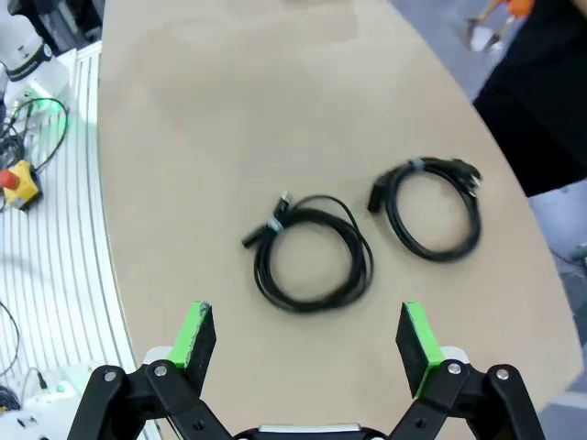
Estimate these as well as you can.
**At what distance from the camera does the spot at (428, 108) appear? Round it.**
Approximately 48 cm

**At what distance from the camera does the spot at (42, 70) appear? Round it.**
Approximately 56 cm

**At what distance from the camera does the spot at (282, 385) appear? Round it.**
Approximately 35 cm

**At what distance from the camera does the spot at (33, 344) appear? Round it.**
Approximately 48 cm

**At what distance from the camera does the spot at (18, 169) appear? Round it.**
Approximately 52 cm

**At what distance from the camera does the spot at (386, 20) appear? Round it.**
Approximately 55 cm

